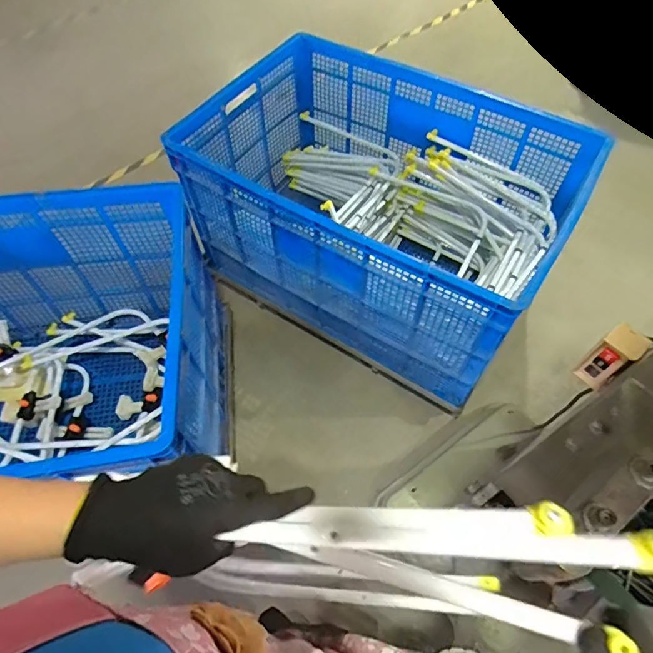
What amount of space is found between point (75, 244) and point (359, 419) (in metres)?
0.996

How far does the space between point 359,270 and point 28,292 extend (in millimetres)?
1050

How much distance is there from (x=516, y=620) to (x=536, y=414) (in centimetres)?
126.1

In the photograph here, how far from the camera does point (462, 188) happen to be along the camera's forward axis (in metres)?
1.433

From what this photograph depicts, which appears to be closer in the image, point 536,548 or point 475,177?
point 536,548

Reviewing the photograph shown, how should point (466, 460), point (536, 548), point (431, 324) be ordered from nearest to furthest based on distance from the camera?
point (536, 548), point (431, 324), point (466, 460)

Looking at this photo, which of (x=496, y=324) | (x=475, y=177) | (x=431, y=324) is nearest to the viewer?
(x=496, y=324)

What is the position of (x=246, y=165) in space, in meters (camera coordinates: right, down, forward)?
(-0.285, -0.571, 1.615)

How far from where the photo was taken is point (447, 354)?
1240 millimetres

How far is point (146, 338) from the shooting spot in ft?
4.851

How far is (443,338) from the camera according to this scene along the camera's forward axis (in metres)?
1.186

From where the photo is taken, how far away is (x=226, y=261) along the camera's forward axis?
1.591 m

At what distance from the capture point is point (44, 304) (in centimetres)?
146.5

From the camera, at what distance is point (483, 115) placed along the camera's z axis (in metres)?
1.355

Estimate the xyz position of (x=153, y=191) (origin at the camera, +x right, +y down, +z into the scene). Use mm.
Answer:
(-412, -323, 1085)

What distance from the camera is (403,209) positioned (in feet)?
5.282

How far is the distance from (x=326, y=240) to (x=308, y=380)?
1.852ft

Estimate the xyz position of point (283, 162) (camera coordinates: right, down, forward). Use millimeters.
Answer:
(-167, -641, 1777)

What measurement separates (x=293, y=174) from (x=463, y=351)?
1.037 m

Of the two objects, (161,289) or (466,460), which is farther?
(161,289)

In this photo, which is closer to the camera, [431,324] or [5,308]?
[431,324]

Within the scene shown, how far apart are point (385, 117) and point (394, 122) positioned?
0.117 ft

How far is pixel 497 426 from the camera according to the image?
1.358 metres
